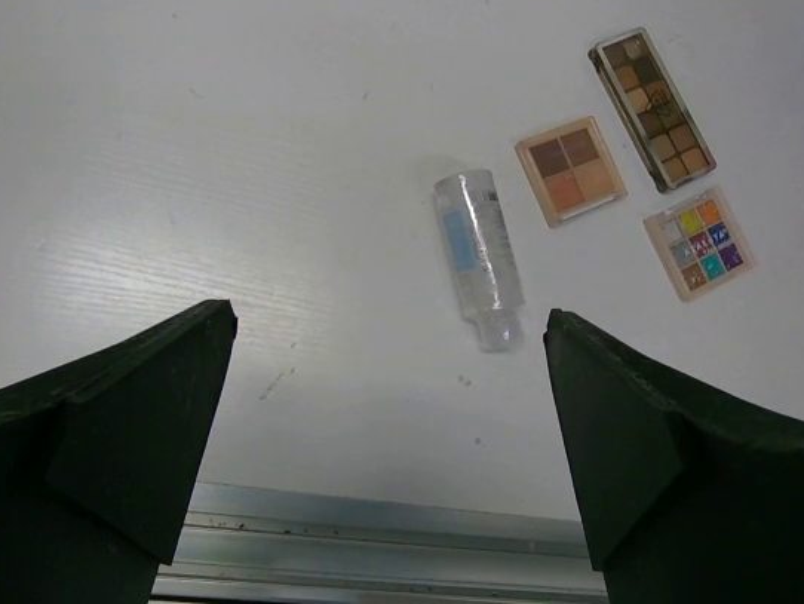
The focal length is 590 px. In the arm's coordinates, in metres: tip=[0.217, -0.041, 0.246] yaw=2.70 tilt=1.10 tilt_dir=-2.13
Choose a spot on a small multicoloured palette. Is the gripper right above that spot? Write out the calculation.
Small multicoloured palette: at (694, 244)
Where the gripper would land: (318, 350)
Offset right in the image ≈ 0.285 m
Offset up in the image ≈ 0.086 m
Image right, in the arm's axes = (cos(yaw), sin(yaw)) = (cos(2.70), sin(2.70)) = (-0.904, 0.427)
Image up, in the arm's axes = (-sin(yaw), cos(yaw)) = (-0.427, -0.904)
Move = offset right × image right + offset up × image up = 0.285 × (-0.904, 0.427) + 0.086 × (-0.427, -0.904) = (-0.294, 0.044) m
Goal = tip + move = (0.217, -0.041) + (-0.294, 0.044) = (-0.077, 0.003) m
Length of the move = √((-0.294)² + 0.044²) = 0.297 m
Lined up (within 0.02 m)? 0.297 ≥ 0.02, so no
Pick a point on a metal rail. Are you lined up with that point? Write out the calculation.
Metal rail: at (381, 545)
Where the gripper would land: (318, 350)
Offset right in the image ≈ 0.046 m
Offset up in the image ≈ -0.122 m
Image right, in the arm's axes = (cos(yaw), sin(yaw)) = (cos(2.70), sin(2.70)) = (-0.904, 0.427)
Image up, in the arm's axes = (-sin(yaw), cos(yaw)) = (-0.427, -0.904)
Move = offset right × image right + offset up × image up = 0.046 × (-0.904, 0.427) + (-0.122) × (-0.427, -0.904) = (0.011, 0.130) m
Goal = tip + move = (0.217, -0.041) + (0.011, 0.130) = (0.228, 0.089) m
Length of the move = √(0.011² + 0.130²) = 0.130 m
Lined up (within 0.02 m)? 0.130 ≥ 0.02, so no
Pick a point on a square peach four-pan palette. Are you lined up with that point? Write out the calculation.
Square peach four-pan palette: at (571, 168)
Where the gripper would land: (318, 350)
Offset right in the image ≈ 0.181 m
Offset up in the image ≈ 0.137 m
Image right, in the arm's axes = (cos(yaw), sin(yaw)) = (cos(2.70), sin(2.70)) = (-0.904, 0.427)
Image up, in the arm's axes = (-sin(yaw), cos(yaw)) = (-0.427, -0.904)
Move = offset right × image right + offset up × image up = 0.181 × (-0.904, 0.427) + 0.137 × (-0.427, -0.904) = (-0.222, -0.047) m
Goal = tip + move = (0.217, -0.041) + (-0.222, -0.047) = (-0.005, -0.088) m
Length of the move = √((-0.222)² + (-0.047)²) = 0.227 m
Lined up (within 0.02 m)? 0.227 ≥ 0.02, so no
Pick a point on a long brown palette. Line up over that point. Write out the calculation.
Long brown palette: at (654, 110)
Where the gripper would land: (318, 350)
Offset right in the image ≈ 0.255 m
Offset up in the image ≈ 0.191 m
Image right, in the arm's axes = (cos(yaw), sin(yaw)) = (cos(2.70), sin(2.70)) = (-0.904, 0.427)
Image up, in the arm's axes = (-sin(yaw), cos(yaw)) = (-0.427, -0.904)
Move = offset right × image right + offset up × image up = 0.255 × (-0.904, 0.427) + 0.191 × (-0.427, -0.904) = (-0.312, -0.064) m
Goal = tip + move = (0.217, -0.041) + (-0.312, -0.064) = (-0.095, -0.105) m
Length of the move = √((-0.312)² + (-0.064)²) = 0.318 m
Lined up before the move (within 0.02 m)? 0.318 ≥ 0.02, so no
